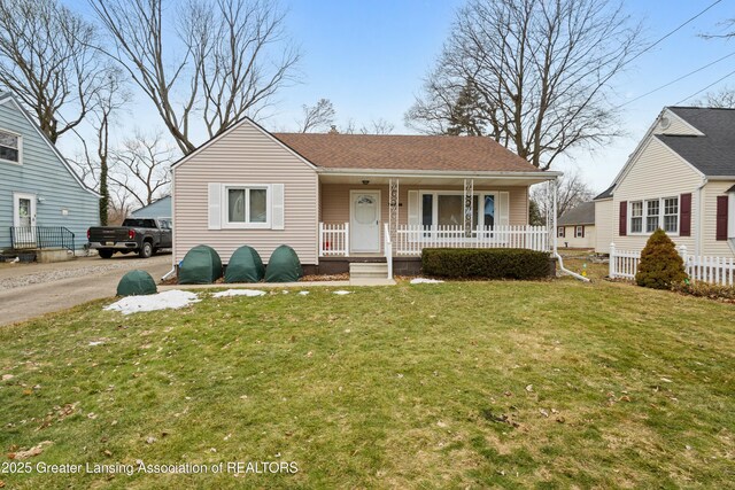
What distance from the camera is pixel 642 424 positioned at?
107 inches

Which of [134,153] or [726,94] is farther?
[134,153]

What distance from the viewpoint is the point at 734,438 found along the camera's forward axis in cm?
253

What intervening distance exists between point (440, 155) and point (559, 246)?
30440 mm

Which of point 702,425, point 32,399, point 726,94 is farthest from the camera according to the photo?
point 726,94

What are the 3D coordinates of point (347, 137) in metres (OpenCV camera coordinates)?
(-0.81, -4.34, 14.27)

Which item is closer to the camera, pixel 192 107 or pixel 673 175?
pixel 673 175

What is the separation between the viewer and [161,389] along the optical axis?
337 centimetres

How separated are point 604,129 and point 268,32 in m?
21.8

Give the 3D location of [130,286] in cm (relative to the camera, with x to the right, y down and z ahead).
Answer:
(-478, 83, 715)

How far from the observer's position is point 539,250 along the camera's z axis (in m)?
10.0

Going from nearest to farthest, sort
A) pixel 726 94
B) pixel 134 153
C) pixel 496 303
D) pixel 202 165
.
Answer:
pixel 496 303
pixel 202 165
pixel 726 94
pixel 134 153

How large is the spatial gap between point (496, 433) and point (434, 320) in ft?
8.98

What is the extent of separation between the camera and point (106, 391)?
3.35 meters

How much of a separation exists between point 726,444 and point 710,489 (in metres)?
0.65

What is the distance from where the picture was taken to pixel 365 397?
123 inches

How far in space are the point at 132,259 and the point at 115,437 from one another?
1604cm

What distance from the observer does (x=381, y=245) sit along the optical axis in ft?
39.4

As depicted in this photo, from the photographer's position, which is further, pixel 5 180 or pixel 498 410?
pixel 5 180

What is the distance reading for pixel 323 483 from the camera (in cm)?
212

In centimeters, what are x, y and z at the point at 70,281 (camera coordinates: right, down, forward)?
(-795, 98, 949)

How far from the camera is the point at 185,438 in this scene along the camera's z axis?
2578 millimetres

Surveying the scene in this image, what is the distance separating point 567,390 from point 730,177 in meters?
13.7
